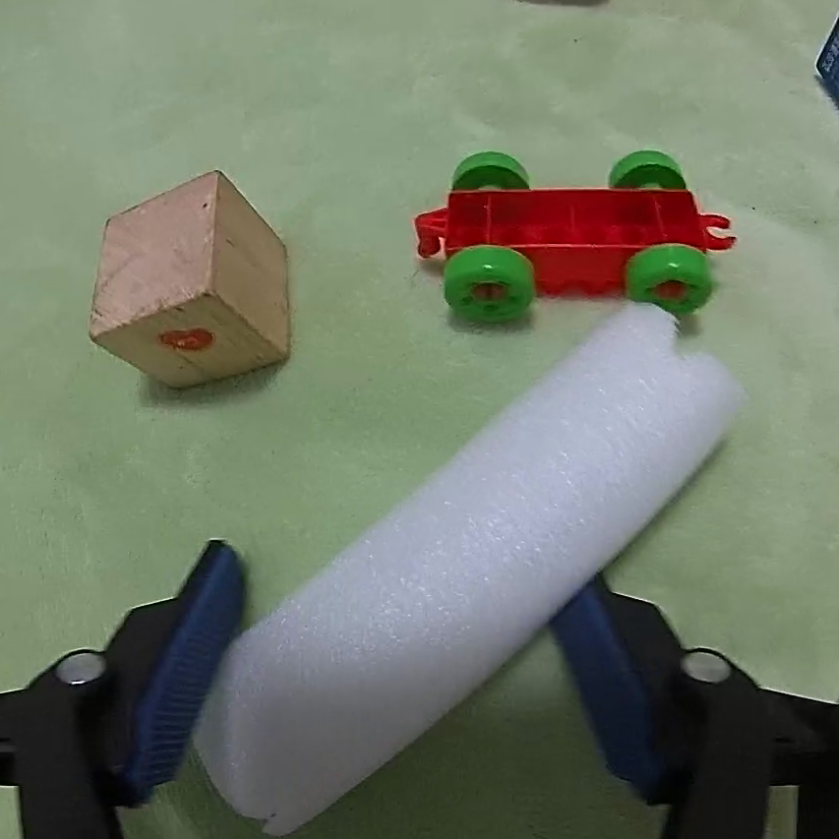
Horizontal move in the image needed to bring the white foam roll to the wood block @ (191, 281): left.
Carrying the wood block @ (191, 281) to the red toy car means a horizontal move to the right in the frame.
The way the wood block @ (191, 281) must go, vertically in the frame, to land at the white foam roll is down.
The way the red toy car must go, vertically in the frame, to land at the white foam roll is down.
